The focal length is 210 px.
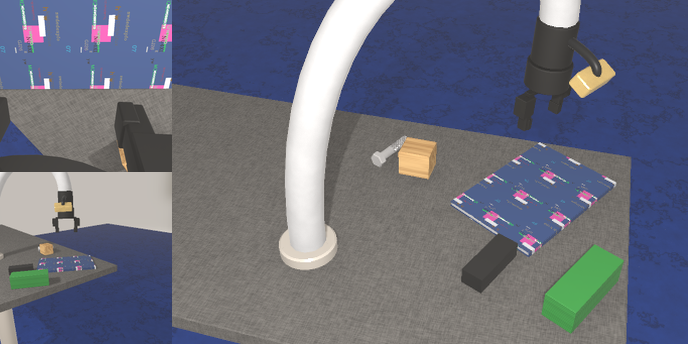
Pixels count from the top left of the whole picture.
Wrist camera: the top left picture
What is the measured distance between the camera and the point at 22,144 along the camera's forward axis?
4.749 feet

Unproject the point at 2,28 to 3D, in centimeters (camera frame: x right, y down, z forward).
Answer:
(-9.5, -6.6, 23.3)

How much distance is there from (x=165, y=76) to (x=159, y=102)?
1.87 inches

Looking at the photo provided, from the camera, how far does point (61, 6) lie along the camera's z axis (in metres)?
0.23

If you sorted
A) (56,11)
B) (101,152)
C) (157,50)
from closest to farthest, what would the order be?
(56,11), (157,50), (101,152)

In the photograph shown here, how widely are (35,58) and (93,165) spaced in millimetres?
220

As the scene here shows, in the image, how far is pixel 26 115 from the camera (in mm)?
308

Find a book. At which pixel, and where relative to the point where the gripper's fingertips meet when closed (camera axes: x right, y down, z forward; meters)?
(79, 43), offset (0.007, -0.067, 0.119)

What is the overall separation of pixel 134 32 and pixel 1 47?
0.16 m

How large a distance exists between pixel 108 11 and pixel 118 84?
9.4 centimetres

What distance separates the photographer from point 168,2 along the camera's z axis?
0.23 m

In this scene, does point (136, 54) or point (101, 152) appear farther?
point (101, 152)

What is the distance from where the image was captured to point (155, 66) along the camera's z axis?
0.27 metres

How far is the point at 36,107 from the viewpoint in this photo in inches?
11.85

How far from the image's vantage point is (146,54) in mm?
257

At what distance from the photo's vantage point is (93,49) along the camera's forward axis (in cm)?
25.0

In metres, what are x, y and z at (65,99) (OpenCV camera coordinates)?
(-0.030, 0.019, 0.296)
